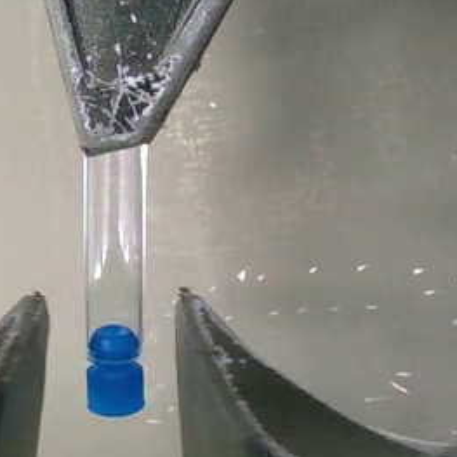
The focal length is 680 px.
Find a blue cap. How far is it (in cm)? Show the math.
Location: (115, 376)
Opposite edges: (115, 325), (115, 417)
Apparent size = 417 - 325 = 92 px
True size: about 1.8 cm
Depth = focal length * true size / apparent size = 680 * 1.8 / 92 = 13.3 cm
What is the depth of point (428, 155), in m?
0.195
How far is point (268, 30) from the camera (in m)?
0.209
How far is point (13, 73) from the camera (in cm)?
24.2
